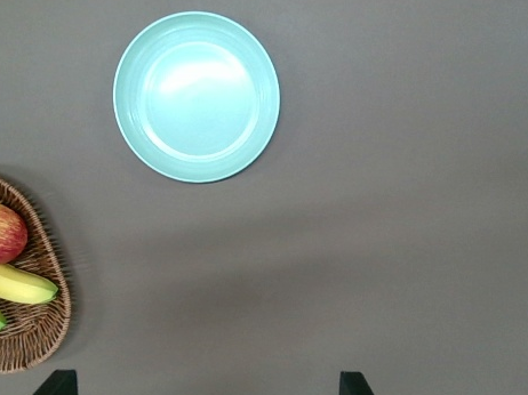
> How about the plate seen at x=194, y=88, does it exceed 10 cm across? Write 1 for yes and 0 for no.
1
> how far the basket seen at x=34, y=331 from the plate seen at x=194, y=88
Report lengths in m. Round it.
0.39
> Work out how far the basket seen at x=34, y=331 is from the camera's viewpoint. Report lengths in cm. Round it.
60
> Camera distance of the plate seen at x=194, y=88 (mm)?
541
